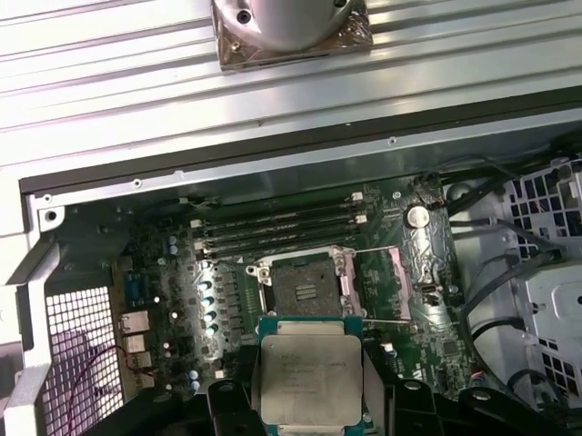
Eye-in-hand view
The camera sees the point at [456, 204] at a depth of 35 centimetres.
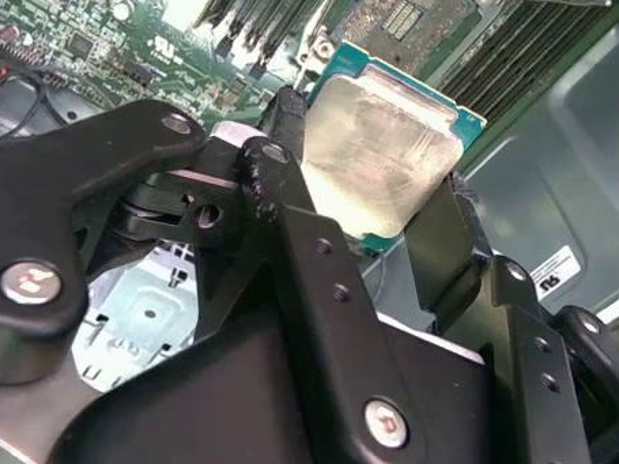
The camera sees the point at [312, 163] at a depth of 14 centimetres.
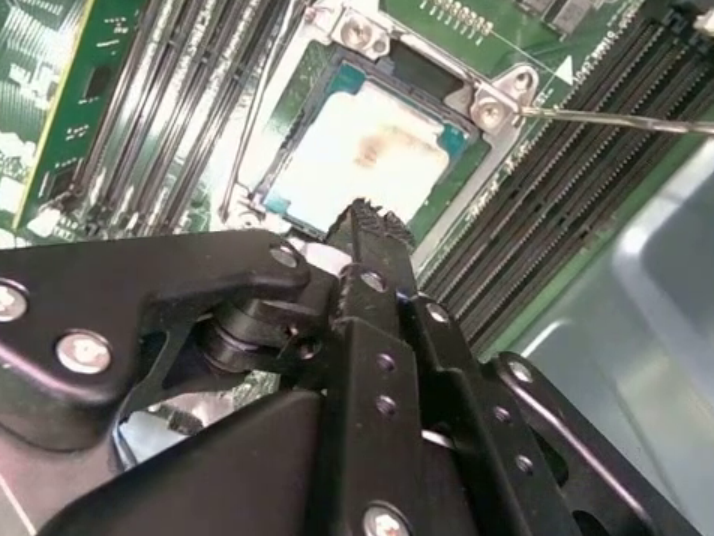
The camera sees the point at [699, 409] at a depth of 16 centimetres.
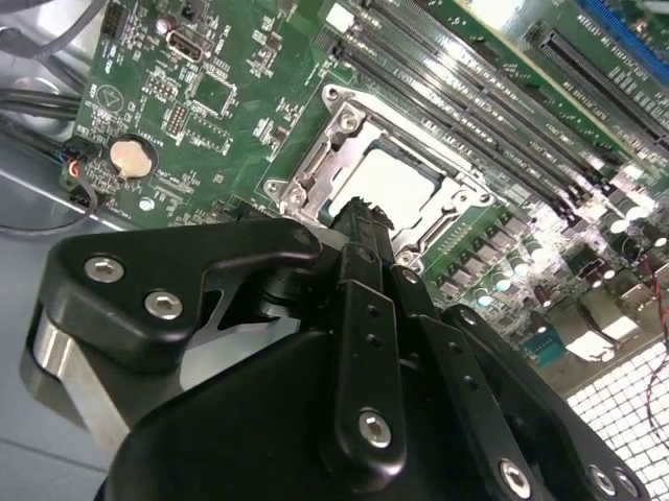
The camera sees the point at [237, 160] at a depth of 21 centimetres.
